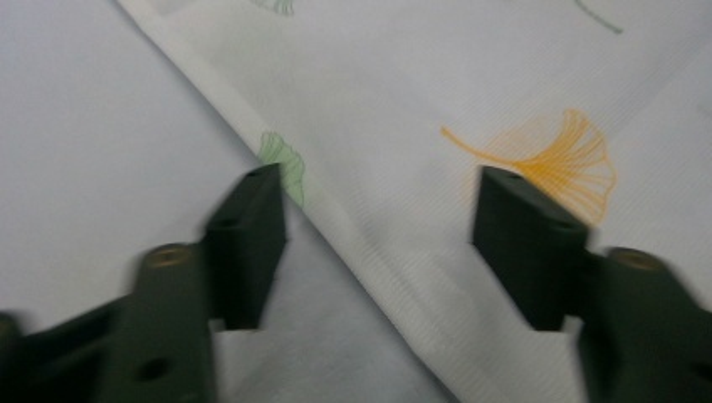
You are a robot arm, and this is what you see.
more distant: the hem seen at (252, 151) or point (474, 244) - the hem seen at (252, 151)
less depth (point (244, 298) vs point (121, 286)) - point (244, 298)
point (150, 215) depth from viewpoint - 126 mm
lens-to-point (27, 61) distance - 152 mm
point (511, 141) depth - 134 mm
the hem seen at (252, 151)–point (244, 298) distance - 73 mm
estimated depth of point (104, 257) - 121 mm
